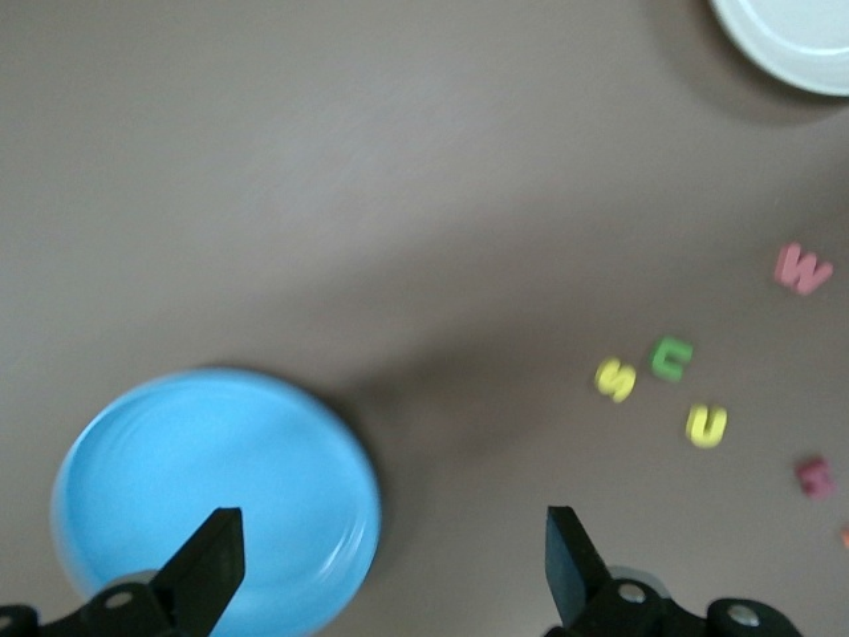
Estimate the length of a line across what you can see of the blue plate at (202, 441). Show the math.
Actual size ≈ 19.4 cm
Opposite edges: (68, 454), (376, 545)
Apparent size = √((376 - 68)² + (545 - 454)²) = 321 px
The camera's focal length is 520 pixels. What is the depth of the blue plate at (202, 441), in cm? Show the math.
Distance from the camera = focal length × actual size / apparent size = 520 × 19.4 / 321 = 31.4 cm
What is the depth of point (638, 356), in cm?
34.4
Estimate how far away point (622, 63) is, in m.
0.302
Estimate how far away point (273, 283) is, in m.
0.317
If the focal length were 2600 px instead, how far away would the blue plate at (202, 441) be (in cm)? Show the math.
Distance from the camera = focal length × actual size / apparent size = 2600 × 19.4 / 321 = 157.1 cm
